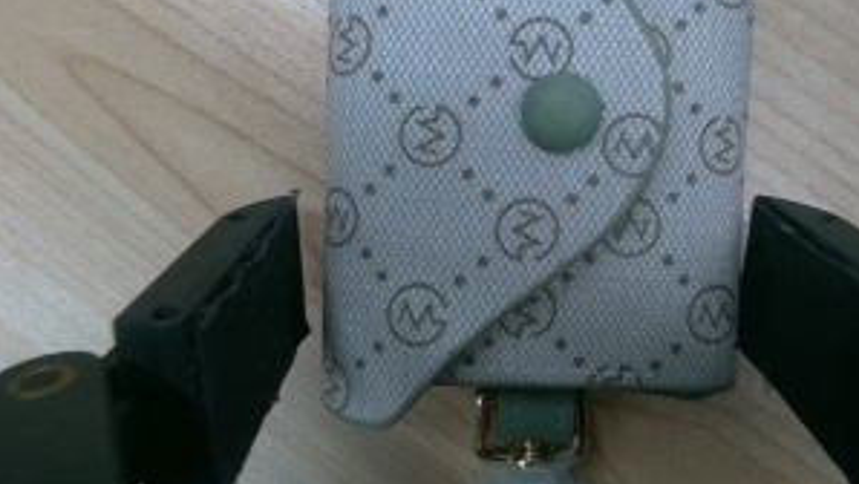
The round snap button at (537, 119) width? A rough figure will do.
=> The span of the round snap button at (537, 119) from edge to edge is 1 centimeter.
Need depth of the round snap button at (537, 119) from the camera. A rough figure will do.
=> The round snap button at (537, 119) sits 8 centimeters from the camera.
